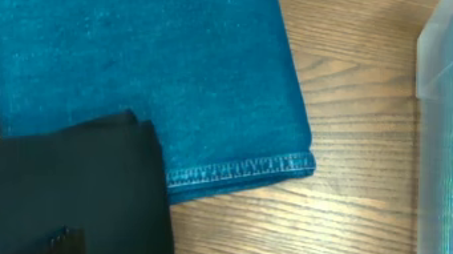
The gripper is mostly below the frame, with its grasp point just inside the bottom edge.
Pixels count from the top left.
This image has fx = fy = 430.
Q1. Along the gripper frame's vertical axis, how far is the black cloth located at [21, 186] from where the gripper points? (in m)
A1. down: 0.090

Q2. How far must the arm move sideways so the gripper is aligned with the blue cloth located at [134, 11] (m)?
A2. left: 0.121

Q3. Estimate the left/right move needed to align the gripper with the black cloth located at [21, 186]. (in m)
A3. left: 0.164

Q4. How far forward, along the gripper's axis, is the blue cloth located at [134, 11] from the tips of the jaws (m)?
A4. 0.259

